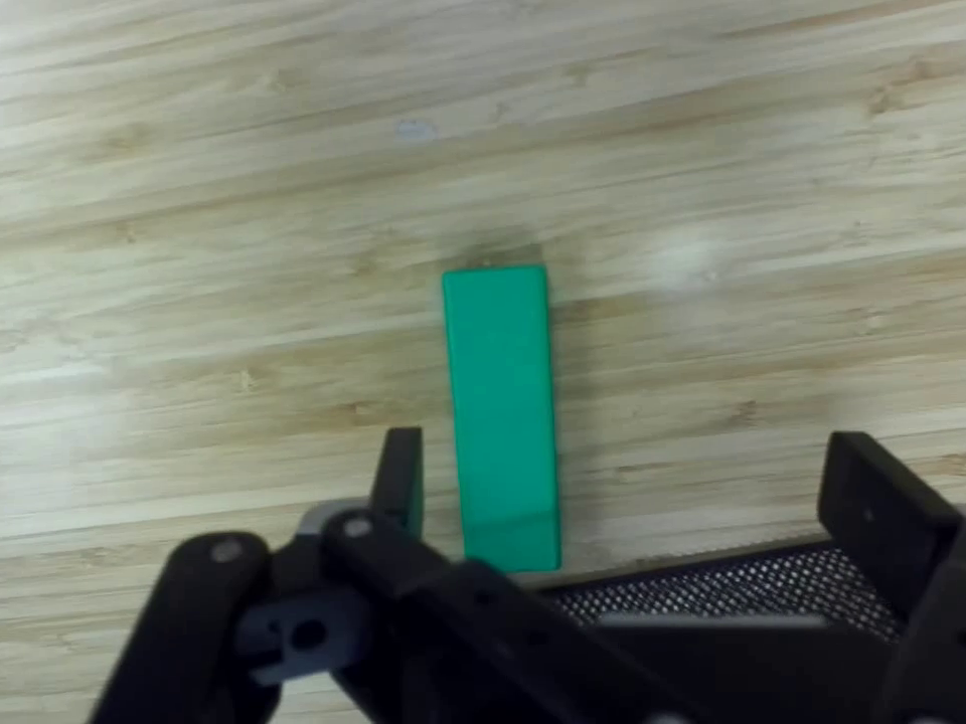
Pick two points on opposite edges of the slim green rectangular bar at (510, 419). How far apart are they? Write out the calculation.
Actual size ~ 2.8 cm
Edge pixels: (454, 422), (554, 417)
Size in pixels = sqrt((554 - 454)**2 + (422 - 417)**2) = 100 px
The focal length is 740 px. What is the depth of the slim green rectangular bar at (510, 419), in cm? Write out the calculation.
Depth = focal length * actual size / size in pixels = 740 * 2.8 / 100 = 20.7 cm
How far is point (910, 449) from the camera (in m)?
0.216
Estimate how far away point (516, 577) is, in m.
0.235
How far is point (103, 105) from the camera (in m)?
0.218
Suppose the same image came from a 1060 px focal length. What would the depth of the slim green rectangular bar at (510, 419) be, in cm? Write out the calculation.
Depth = focal length * actual size / size in pixels = 1060 * 2.8 / 100 = 29.7 cm
